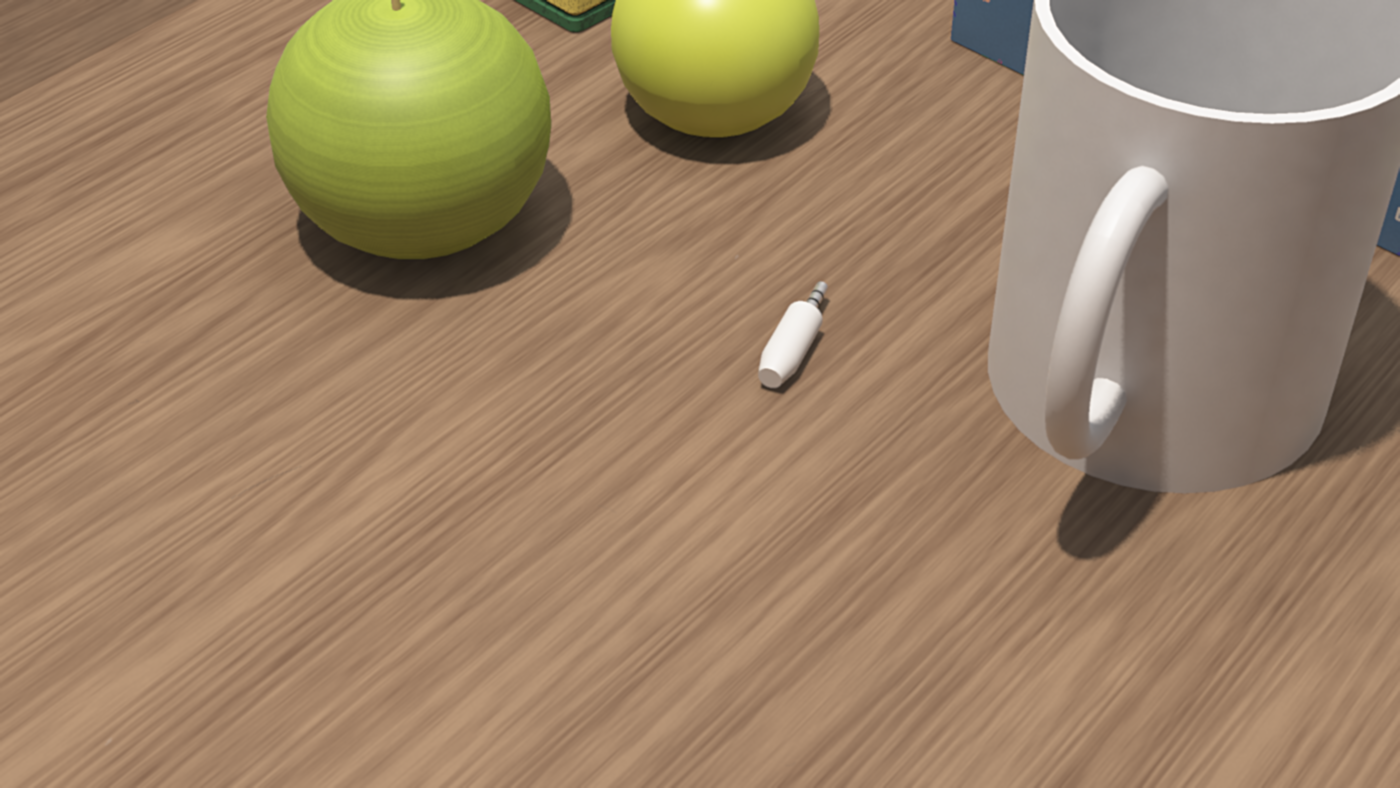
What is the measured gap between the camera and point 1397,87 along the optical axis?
41.2 cm

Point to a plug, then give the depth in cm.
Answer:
(792,339), 50.5 cm

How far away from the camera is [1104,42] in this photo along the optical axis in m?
0.483

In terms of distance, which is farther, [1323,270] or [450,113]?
[450,113]

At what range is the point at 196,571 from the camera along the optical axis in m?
0.459

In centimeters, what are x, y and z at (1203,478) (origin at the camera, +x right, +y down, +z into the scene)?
(12.3, 2.1, 47.4)

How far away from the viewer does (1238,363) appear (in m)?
0.449

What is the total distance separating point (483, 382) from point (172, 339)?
0.087m

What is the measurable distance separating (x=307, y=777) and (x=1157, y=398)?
21.3 centimetres

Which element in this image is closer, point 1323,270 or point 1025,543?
point 1323,270

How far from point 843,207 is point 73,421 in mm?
221

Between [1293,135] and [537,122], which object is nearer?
[1293,135]

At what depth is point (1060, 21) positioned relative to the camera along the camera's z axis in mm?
465

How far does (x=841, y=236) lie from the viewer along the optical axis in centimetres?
55.3

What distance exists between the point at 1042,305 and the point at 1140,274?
3.3cm

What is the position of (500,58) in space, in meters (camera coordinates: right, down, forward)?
(-0.052, -0.088, 0.511)

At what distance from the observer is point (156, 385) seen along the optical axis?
0.507 m

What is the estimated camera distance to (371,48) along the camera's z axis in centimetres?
50.0
